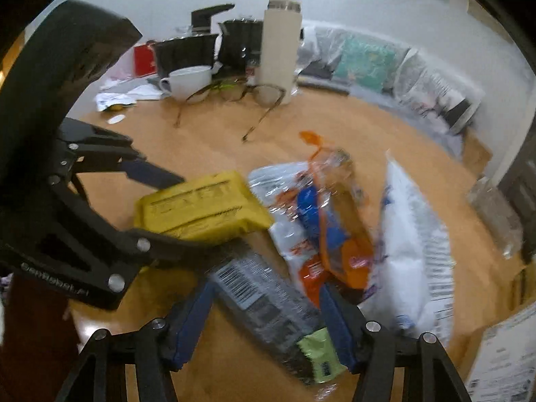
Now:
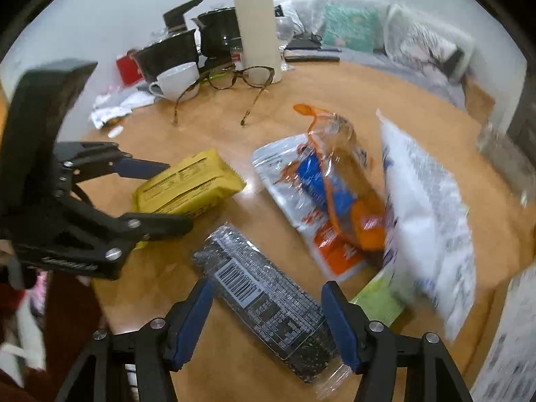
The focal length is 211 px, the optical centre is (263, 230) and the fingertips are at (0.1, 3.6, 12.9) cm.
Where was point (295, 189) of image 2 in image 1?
[287, 216]
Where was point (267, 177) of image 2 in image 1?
[261, 199]
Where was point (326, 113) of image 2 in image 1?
[331, 145]
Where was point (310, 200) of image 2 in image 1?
[302, 230]
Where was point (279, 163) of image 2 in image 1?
[275, 188]
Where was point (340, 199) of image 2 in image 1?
[333, 235]
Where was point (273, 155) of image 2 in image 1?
[270, 178]
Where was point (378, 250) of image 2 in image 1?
[361, 288]
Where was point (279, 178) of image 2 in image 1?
[273, 202]
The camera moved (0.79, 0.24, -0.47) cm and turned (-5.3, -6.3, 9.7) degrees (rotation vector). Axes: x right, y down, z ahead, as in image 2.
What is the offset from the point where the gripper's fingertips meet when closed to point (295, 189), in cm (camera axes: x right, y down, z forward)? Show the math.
Match in image 1: (287, 216)
Lens distortion: small
Corrected for the turn = (287, 216) rotated by (5.3, 6.3, -9.7) degrees = (307, 190)
Shift in x = 307 - 295 = 12 px
Pixels from centre = 307 - 263 = 44 px
Depth = (focal length × move right - pixels from centre × move ahead) / shift = (211 × 0.79 - 44 × (-0.47)) / 12 = (166.69 - (-20.68)) / 12 = 187.37 / 12 = 15.6 cm
Right of the camera = (x - centre x) × depth / focal length = (295 - 263) × 15.6 / 211 = 2.4 cm
Down from the camera = (y - centre y) × depth / focal length = (189 - 230) × 15.6 / 211 = -3.0 cm
Offset = (right, down, depth) - fingertips = (2.4, -3.0, 15.6) - (0.1, 3.6, 12.9) = (2.3, -6.6, 2.7) cm
Between the fingers? no
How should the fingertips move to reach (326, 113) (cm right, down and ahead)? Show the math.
Match in image 1: (331, 145)
Lens distortion: too large to triangulate
Depth by eye ≈ 17.4 cm
Right of the camera ≈ 6.1 cm
Down from the camera ≈ -11.3 cm
Offset = (right, down, depth) - fingertips = (6.1, -11.3, 17.4) - (0.1, 3.6, 12.9) = (6.0, -14.9, 4.5) cm
Between the fingers? no
